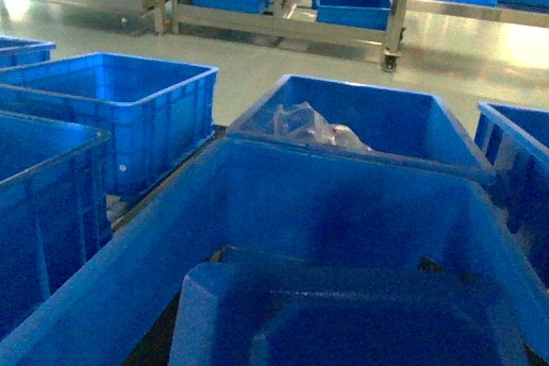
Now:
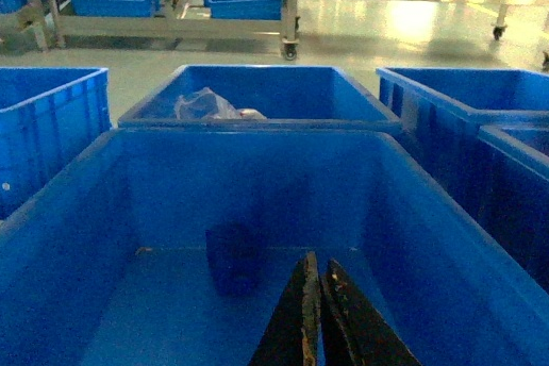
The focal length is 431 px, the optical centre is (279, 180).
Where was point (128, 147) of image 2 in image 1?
[232, 155]
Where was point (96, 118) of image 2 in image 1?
[201, 113]
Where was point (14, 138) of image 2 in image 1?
[136, 128]
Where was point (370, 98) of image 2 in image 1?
[466, 139]
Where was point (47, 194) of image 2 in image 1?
[168, 196]
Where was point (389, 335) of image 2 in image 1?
on the gripper
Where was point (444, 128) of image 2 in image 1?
[540, 181]
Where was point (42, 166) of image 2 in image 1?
[152, 154]
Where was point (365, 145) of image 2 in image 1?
[454, 190]
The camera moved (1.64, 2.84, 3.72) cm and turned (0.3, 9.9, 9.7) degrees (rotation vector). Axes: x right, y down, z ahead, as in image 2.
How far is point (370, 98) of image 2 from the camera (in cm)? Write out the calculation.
Same point in image 1: (466, 139)
Lens distortion: small
With the camera's turn undone = (466, 139) rotated by (-0.3, -9.9, -9.7) degrees = (375, 120)
Disparity in y = 120 - 98 = 22 px
Pixels from centre = 120 - 180 = -60 px
Depth = (focal length · move down - pixels from centre · move ahead) / disparity = (431 · 2.84 - (-60) · 3.72) / 22 = (1224.04 - (-223.2)) / 22 = 1447.24 / 22 = 65.8 cm
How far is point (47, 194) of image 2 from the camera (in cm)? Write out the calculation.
Same point in image 1: (168, 196)
Lens distortion: small
With the camera's turn undone = (168, 196) rotated by (-0.3, -9.9, -9.7) degrees = (89, 226)
Disparity in x = 89 - 47 = 42 px
Pixels from centre = 89 - 279 = -190 px
Depth = (focal length · move right - pixels from centre · move ahead) / disparity = (431 · 1.64 - (-190) · 3.72) / 42 = (706.84 - (-706.8)) / 42 = 1413.64 / 42 = 33.7 cm
